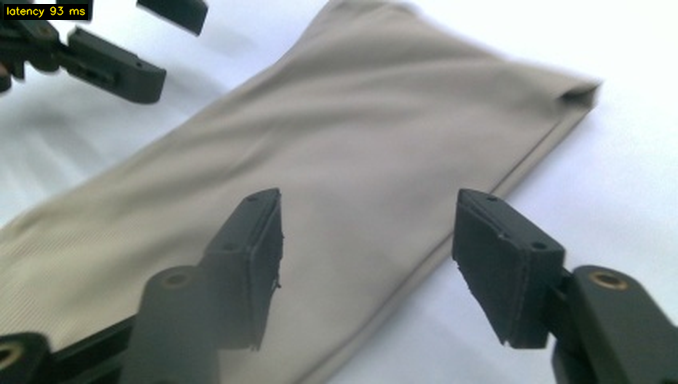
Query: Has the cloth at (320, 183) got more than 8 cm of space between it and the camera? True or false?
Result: true
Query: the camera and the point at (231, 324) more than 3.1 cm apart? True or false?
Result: true
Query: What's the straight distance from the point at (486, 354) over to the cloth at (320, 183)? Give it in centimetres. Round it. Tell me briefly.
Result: Around 11 cm.
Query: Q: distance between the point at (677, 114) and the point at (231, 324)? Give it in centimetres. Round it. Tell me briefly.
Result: Close to 26 cm.
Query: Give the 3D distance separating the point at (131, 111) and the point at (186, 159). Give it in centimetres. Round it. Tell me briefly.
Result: roughly 8 cm
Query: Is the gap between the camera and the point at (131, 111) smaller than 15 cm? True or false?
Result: false
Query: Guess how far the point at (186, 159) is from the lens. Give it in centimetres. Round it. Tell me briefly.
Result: I'd say 21 cm.
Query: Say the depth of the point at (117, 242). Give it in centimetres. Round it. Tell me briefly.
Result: It's about 18 cm away.
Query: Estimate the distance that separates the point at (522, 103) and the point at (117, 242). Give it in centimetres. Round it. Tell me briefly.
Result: ~24 cm
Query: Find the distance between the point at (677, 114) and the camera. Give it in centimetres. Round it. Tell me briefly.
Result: About 19 cm.
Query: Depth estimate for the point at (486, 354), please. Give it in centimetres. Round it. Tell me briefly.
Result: Estimated at 13 cm.
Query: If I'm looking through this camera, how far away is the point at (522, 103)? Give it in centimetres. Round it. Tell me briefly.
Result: That's 20 cm.
